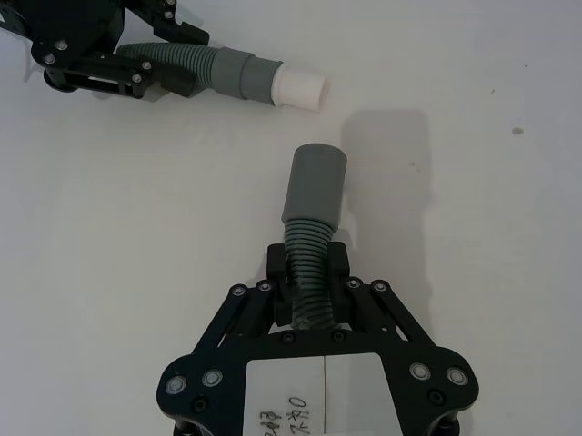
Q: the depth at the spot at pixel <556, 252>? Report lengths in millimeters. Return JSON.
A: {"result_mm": 145}
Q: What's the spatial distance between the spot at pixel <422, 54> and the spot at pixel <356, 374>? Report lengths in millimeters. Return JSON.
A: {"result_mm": 166}
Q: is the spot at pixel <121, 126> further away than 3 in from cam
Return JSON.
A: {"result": true}
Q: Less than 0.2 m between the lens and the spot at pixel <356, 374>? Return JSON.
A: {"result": true}
